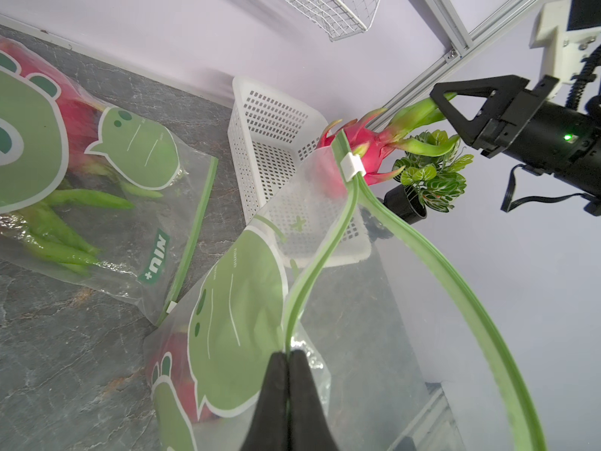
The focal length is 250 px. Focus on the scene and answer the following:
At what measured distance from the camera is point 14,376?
0.220 m

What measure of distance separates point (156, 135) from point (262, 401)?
1.175ft

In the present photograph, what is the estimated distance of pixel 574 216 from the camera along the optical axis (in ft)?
1.813

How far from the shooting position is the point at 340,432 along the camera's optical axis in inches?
18.08

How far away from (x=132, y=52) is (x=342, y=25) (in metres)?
0.378

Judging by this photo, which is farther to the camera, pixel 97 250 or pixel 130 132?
pixel 130 132

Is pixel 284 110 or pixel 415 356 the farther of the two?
pixel 415 356

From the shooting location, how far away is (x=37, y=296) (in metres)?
0.249

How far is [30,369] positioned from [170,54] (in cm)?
50.1

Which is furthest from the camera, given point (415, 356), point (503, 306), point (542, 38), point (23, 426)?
point (415, 356)

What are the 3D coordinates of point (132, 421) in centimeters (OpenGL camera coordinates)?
(-18.5, -20.1, -26.7)

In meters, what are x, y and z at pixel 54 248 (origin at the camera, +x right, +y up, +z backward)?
(-0.235, -0.021, -0.224)

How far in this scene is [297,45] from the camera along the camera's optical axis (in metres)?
0.541

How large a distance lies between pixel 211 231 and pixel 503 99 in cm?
40.6

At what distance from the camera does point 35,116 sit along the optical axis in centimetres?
22.4

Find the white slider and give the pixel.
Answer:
[352, 165]

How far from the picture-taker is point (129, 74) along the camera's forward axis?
422 millimetres

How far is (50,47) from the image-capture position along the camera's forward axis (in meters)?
0.348
